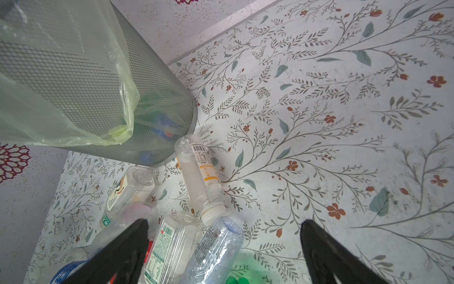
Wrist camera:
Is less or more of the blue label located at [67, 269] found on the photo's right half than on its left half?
less
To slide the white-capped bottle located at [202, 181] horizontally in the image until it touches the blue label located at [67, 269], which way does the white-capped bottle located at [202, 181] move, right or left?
left
